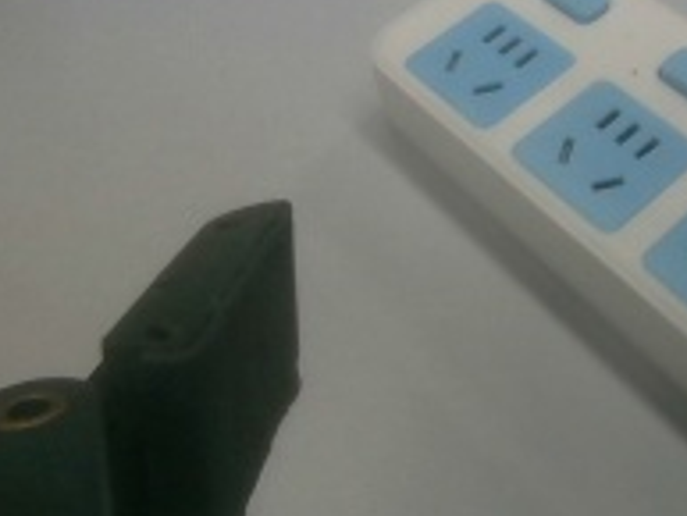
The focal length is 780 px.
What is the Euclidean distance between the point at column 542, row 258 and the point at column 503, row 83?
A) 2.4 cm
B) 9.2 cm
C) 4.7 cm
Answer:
C
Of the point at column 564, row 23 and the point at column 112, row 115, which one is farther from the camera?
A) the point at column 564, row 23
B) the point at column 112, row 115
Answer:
B
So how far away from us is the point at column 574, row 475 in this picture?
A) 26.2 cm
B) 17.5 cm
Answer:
B
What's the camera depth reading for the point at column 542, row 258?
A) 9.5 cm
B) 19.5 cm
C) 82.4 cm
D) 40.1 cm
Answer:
B
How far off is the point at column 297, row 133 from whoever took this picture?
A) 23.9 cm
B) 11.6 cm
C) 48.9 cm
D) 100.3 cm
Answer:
A
